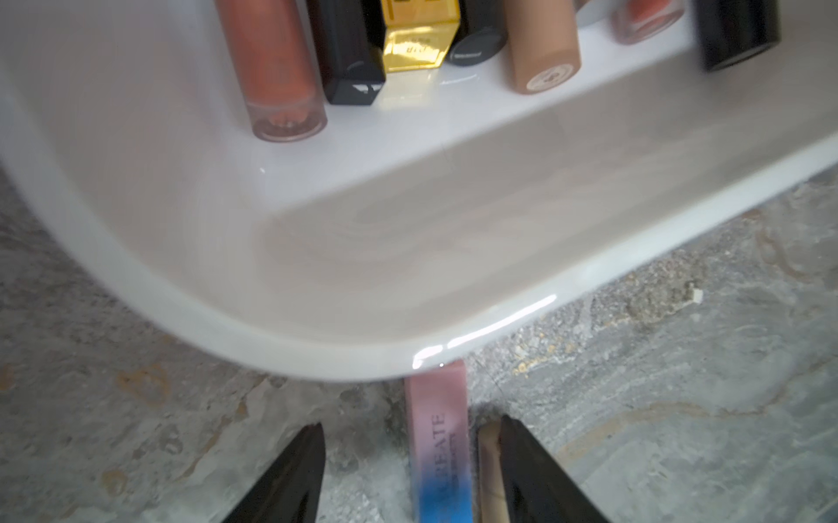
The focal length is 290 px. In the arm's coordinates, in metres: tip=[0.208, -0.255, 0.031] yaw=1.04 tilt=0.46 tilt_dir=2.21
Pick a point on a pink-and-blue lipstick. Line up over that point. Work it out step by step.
Pink-and-blue lipstick: at (437, 435)
Where the gripper would land: (410, 430)
Error right in the image ≈ 0.008 m
Error up in the image ≈ -0.002 m
Image right, in the arm's axes = (cos(yaw), sin(yaw)) = (cos(1.04), sin(1.04)) = (0.506, 0.862)
Image up, in the arm's axes = (-sin(yaw), cos(yaw)) = (-0.862, 0.506)
Move = error right × image right + error up × image up = 0.008 × (0.506, 0.862) + (-0.002) × (-0.862, 0.506) = (0.006, 0.006) m
New position = tip + move = (0.208, -0.255) + (0.006, 0.006) = (0.214, -0.249) m
Length of the move = √(0.006² + 0.006²) = 0.008 m
Lined up before moving (within 0.02 m)? 0.008 < 0.02, so yes
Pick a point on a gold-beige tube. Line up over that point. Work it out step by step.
Gold-beige tube: at (488, 456)
Where the gripper would land: (410, 430)
Error right in the image ≈ 0.031 m
Error up in the image ≈ -0.017 m
Image right, in the arm's axes = (cos(yaw), sin(yaw)) = (cos(1.04), sin(1.04)) = (0.506, 0.862)
Image up, in the arm's axes = (-sin(yaw), cos(yaw)) = (-0.862, 0.506)
Move = error right × image right + error up × image up = 0.031 × (0.506, 0.862) + (-0.017) × (-0.862, 0.506) = (0.030, 0.018) m
New position = tip + move = (0.208, -0.255) + (0.030, 0.018) = (0.238, -0.237) m
Length of the move = √(0.030² + 0.018²) = 0.035 m
Lined up before moving (within 0.02 m)? 0.035 ≥ 0.02, so no
